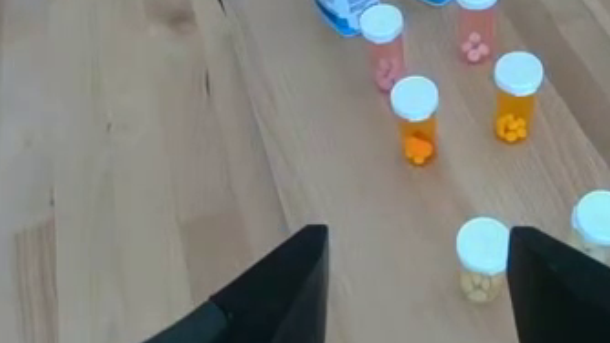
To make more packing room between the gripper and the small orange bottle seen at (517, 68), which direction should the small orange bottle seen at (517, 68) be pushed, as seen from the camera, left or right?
Right
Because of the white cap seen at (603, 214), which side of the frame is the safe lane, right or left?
Left
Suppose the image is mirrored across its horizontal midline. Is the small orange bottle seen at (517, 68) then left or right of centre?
Right
